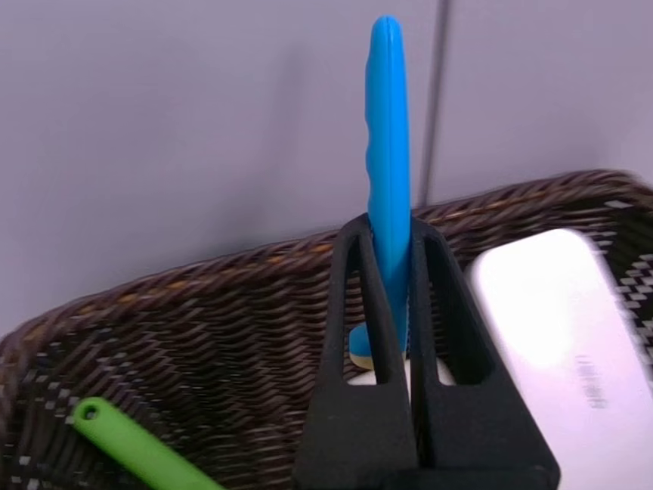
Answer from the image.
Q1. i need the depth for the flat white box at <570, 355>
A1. It's 20.3 centimeters away.

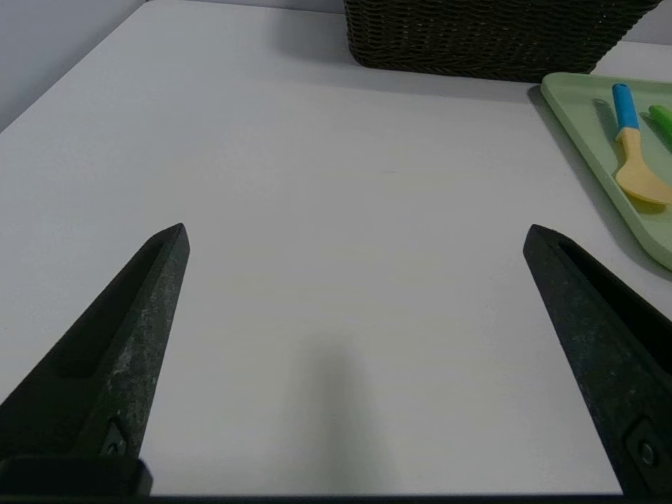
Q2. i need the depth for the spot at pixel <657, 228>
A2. It's 30.4 centimeters away.

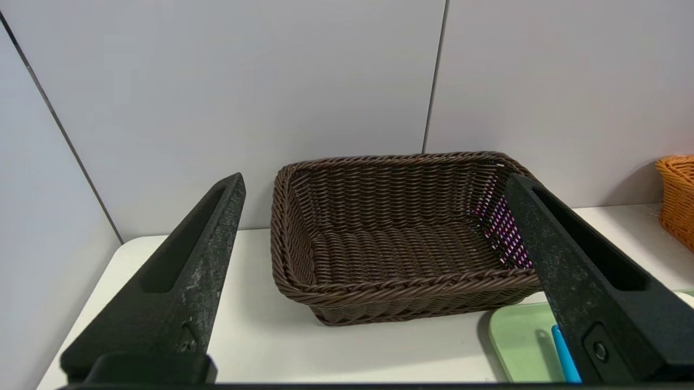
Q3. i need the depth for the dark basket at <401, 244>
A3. It's 45.1 centimeters away.

